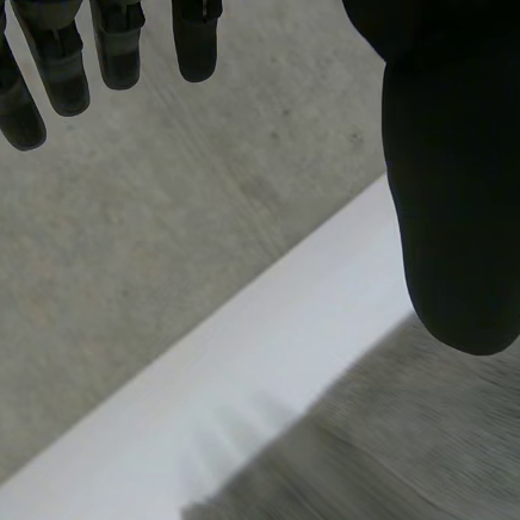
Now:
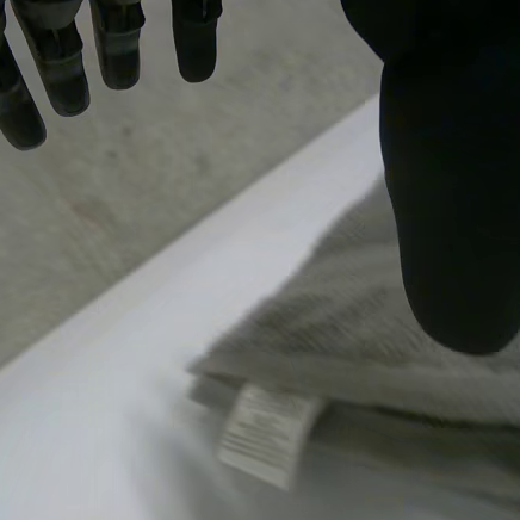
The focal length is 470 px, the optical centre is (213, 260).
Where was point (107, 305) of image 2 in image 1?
[280, 278]
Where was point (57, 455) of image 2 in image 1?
[291, 402]
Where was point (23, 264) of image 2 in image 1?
[199, 241]
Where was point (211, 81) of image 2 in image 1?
[362, 58]
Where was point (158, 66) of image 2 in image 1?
[312, 47]
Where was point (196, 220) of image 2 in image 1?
[351, 195]
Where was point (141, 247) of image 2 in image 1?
[301, 223]
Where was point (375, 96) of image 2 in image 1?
out of view
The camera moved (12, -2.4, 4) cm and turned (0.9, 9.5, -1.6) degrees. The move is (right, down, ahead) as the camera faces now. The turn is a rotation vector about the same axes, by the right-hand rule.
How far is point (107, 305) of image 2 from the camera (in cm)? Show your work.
Same point in image 1: (280, 278)
Lens distortion: small
With the camera's turn undone = (280, 278) rotated by (-0.9, -9.5, 1.6) degrees = (201, 286)
Shift in x = 201 - 107 = 94 px
Pixels from centre = 201 - 213 = -12 px
Depth = (focal length * move right - pixels from centre * move ahead) / shift = (470 * 12 - (-12) * 4) / 94 = (5640 - (-48)) / 94 = 5688 / 94 = 60.5 cm
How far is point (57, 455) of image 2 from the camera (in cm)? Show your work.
Same point in image 1: (291, 402)
Lens distortion: small
With the camera's turn undone = (291, 402) rotated by (-0.9, -9.5, 1.6) degrees = (209, 409)
Shift in x = 209 - 57 = 152 px
Pixels from centre = 209 - 213 = -4 px
Depth = (focal length * move right - pixels from centre * move ahead) / shift = (470 * 12 - (-4) * 4) / 152 = (5640 - (-16)) / 152 = 5656 / 152 = 37.2 cm
